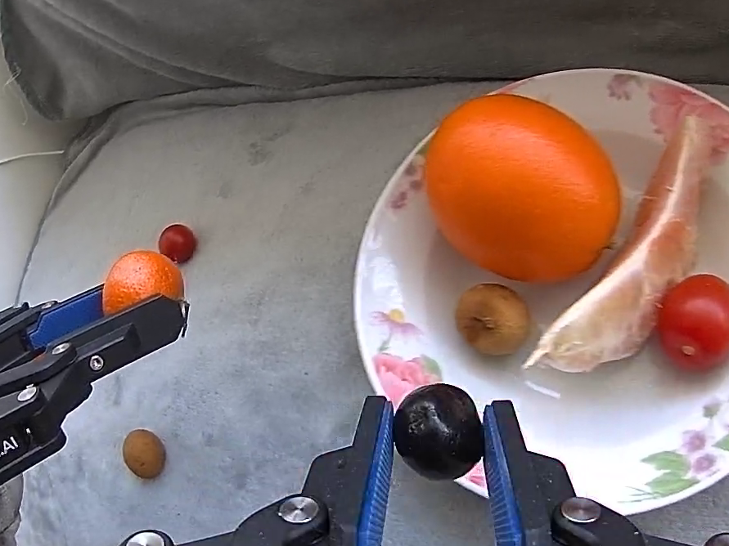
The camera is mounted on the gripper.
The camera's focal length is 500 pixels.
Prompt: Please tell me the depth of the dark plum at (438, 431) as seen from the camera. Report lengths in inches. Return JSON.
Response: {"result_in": 4.5}

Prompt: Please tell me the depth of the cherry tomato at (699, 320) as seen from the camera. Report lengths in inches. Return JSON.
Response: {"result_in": 5.8}

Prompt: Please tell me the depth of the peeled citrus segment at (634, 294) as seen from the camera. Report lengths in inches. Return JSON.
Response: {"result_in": 6.1}

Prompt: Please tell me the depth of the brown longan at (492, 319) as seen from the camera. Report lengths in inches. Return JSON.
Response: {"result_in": 7.0}

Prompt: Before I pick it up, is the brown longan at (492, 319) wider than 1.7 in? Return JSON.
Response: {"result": false}

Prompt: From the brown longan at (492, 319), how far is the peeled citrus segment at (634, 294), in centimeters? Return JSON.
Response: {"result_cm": 5.1}

